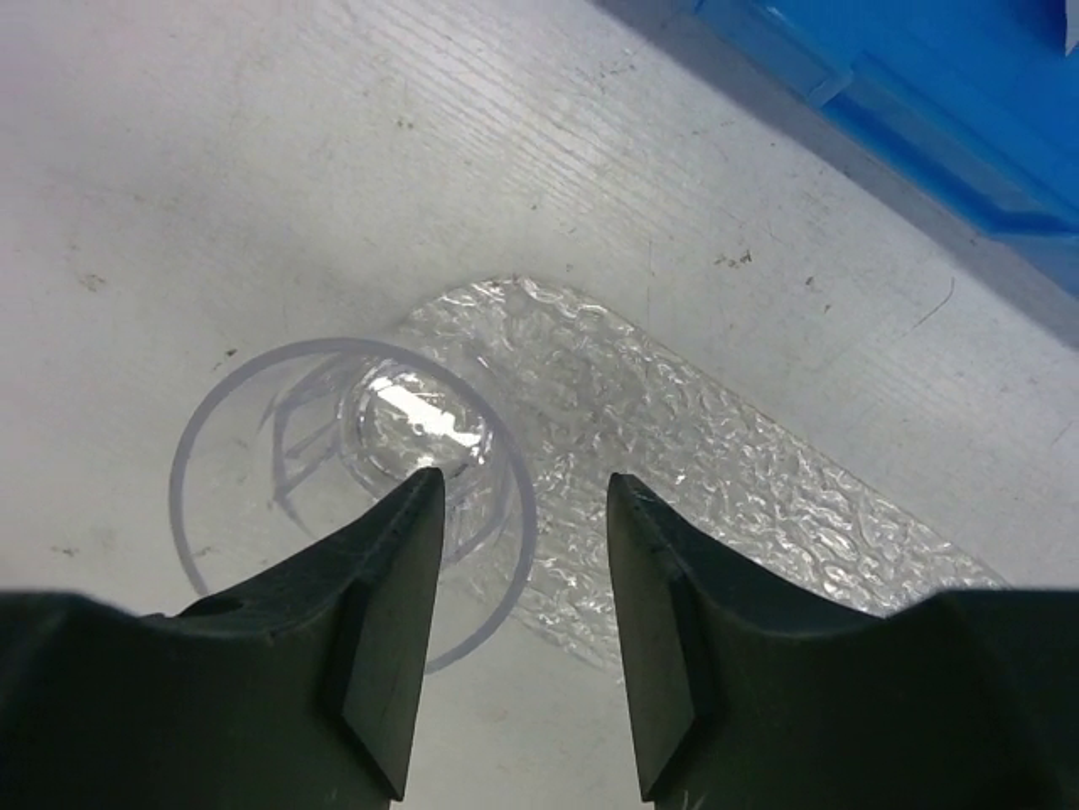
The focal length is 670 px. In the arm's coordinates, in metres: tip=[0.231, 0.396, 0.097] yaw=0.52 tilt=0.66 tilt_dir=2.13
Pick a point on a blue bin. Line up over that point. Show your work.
Blue bin: at (956, 88)
Spot straight below the gripper: (534, 403)
Offset right in the image ~ 0.105 m
Offset up in the image ~ 0.092 m
Image right, in the arm's axes = (cos(yaw), sin(yaw)) = (cos(0.52), sin(0.52)) = (0.868, 0.497)
Image up, in the arm's axes = (-sin(yaw), cos(yaw)) = (-0.497, 0.868)
Move = offset right * image right + offset up * image up = 0.105 * (0.868, 0.497) + 0.092 * (-0.497, 0.868) = (0.045, 0.132) m
Goal = tip + move = (0.231, 0.396) + (0.045, 0.132) = (0.276, 0.528) m
Length of the move = sqrt(0.045**2 + 0.132**2) = 0.139 m
Lined up before the move (within 0.02 m)? 0.139 >= 0.02, so no
